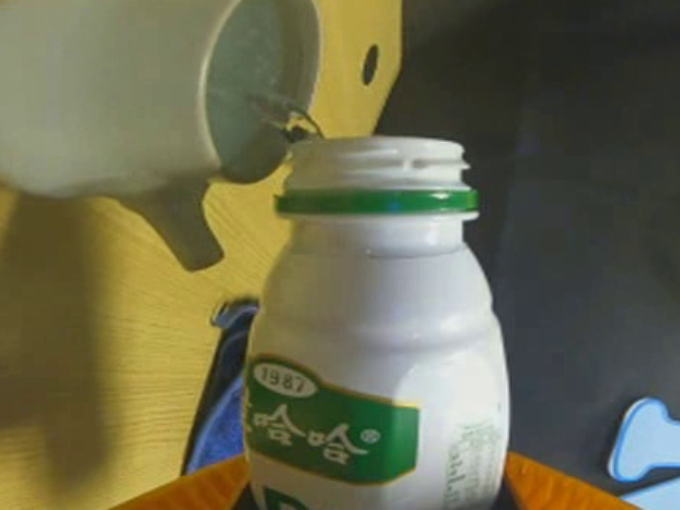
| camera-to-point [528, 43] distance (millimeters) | 516 |
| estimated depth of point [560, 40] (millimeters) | 505 |
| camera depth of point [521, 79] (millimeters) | 525 |
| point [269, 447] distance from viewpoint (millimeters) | 90 |
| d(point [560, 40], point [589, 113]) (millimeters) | 124 |
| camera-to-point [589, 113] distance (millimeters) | 510 |
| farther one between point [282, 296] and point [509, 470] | point [509, 470] |
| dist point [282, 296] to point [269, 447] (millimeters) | 37 |
